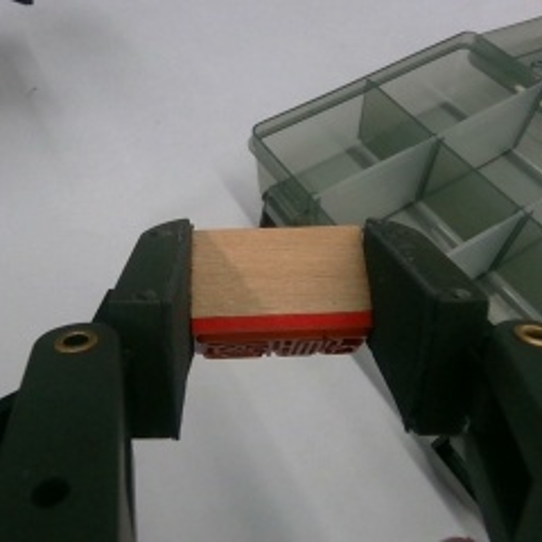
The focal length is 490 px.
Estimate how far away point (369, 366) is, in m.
0.198
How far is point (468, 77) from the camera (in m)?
0.258
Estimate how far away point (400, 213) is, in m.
0.237
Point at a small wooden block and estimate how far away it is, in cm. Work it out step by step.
Position in the image: (278, 276)
Endpoints: (278, 228), (282, 352)
Apparent size = √((282 − 278)² + (352 − 228)²) = 124 px
Physical size ≈ 2.5 cm
Depth = focal length × physical size / apparent size = 490 × 2.5 / 124 = 9.9 cm
